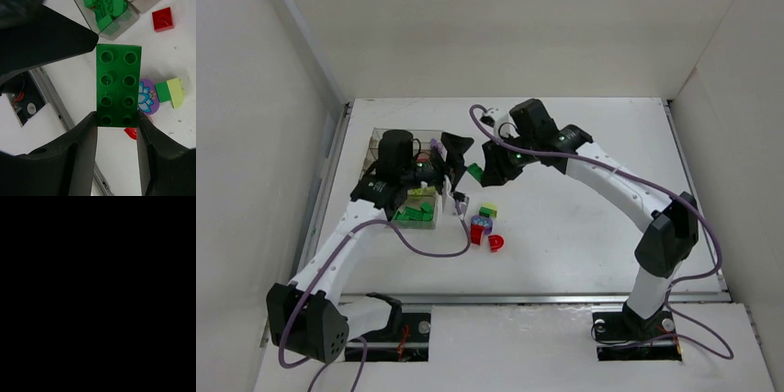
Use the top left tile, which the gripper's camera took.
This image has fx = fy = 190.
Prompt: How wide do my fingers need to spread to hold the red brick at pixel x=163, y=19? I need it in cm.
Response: ~3.2 centimeters

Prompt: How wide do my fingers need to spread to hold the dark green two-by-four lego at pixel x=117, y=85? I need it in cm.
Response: ~3.0 centimeters

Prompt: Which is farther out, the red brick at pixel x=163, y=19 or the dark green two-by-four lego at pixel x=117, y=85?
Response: the red brick

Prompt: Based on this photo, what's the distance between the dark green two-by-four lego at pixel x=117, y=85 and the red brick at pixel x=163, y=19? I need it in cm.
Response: ~22.2 centimeters

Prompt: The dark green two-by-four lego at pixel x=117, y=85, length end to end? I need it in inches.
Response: ~2.4 inches

